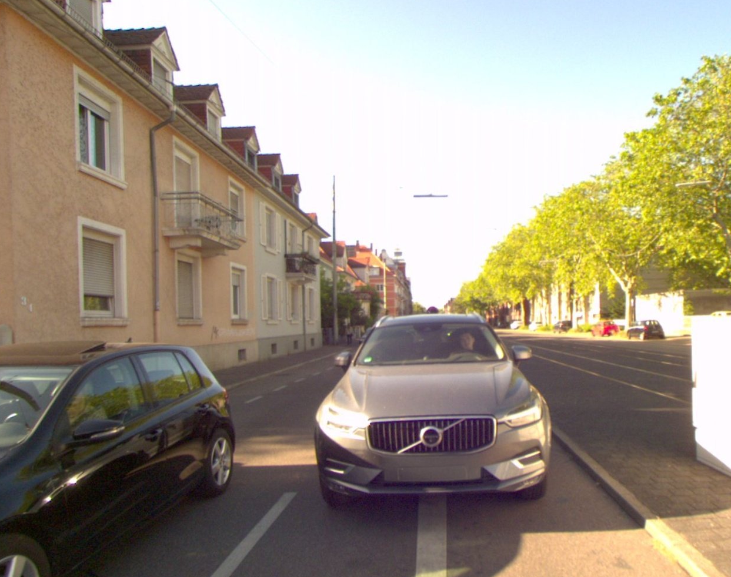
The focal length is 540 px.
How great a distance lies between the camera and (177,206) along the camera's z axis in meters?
16.9

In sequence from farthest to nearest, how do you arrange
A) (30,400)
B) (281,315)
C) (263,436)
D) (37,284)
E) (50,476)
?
(281,315) → (37,284) → (263,436) → (30,400) → (50,476)

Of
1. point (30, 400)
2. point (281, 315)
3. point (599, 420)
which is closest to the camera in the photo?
point (30, 400)

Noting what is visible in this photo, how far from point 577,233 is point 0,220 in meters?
40.5

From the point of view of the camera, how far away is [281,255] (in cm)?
2680

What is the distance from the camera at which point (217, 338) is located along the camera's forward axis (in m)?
18.7

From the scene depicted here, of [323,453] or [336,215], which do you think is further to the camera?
[336,215]

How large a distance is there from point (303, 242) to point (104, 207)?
58.7ft

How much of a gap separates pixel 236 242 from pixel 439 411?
15.2 m

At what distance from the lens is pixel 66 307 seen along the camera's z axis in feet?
37.6

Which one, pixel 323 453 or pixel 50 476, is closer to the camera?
pixel 50 476

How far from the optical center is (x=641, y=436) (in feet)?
21.5

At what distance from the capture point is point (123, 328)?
13201 millimetres

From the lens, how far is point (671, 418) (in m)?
7.48

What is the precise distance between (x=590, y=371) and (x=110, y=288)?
1265 centimetres

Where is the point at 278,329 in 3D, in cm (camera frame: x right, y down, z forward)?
(-388, 202, 2572)

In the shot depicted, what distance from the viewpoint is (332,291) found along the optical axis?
41.6 meters

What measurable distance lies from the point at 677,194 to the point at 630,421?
22.6 meters

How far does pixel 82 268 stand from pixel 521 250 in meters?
67.5

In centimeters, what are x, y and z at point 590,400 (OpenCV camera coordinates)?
(428, 211, 953)

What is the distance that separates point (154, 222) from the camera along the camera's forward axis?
48.4ft

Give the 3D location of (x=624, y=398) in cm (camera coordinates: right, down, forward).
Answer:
(498, 209, 957)

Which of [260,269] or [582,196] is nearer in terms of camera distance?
[260,269]
